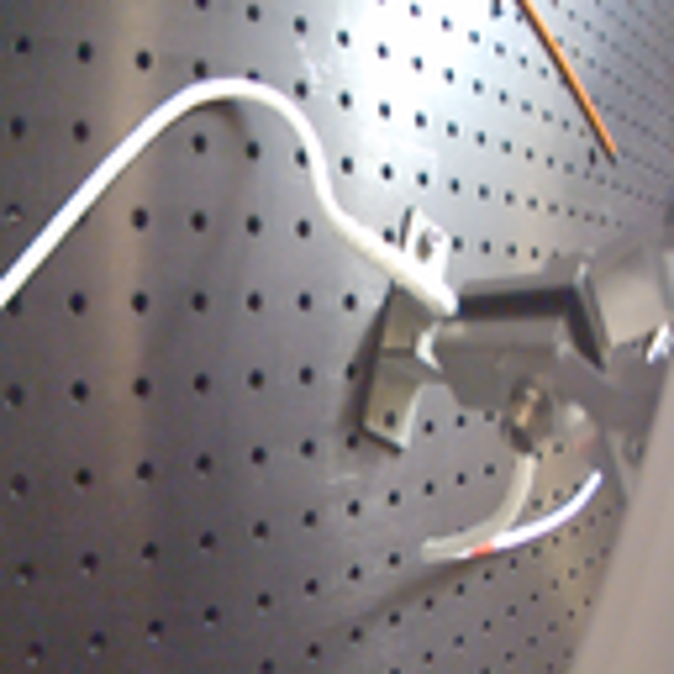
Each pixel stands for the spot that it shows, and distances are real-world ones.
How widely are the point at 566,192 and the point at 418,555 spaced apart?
22.0 centimetres

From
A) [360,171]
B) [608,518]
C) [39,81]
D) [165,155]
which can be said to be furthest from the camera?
[608,518]

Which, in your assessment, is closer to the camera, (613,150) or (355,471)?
(355,471)

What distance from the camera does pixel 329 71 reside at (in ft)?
0.831

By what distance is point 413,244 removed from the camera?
27.6 centimetres

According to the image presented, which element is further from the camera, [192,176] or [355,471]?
[355,471]

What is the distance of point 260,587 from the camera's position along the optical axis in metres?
0.231

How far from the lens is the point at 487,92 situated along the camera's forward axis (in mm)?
319

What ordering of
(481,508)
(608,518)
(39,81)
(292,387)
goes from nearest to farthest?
(39,81), (292,387), (481,508), (608,518)

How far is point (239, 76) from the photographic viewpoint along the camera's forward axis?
0.743ft

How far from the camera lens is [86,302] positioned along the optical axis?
0.631ft

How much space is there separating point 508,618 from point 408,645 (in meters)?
0.087

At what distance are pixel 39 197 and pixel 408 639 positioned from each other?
23.9cm

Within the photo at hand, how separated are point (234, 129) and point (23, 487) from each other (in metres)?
0.139

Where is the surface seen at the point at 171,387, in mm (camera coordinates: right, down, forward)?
(-67, 14, 210)

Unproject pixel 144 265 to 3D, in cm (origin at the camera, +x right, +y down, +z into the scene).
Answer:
(-7.6, -2.2, 20.4)

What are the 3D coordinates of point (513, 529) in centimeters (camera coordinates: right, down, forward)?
(10.8, 8.9, 33.0)

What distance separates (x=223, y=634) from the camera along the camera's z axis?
0.221 meters

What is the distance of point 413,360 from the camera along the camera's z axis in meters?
0.252

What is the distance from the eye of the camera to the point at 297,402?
0.796 ft

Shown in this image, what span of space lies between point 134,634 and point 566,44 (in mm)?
402

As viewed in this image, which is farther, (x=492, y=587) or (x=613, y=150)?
(x=613, y=150)

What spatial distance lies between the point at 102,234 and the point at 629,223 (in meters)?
0.409
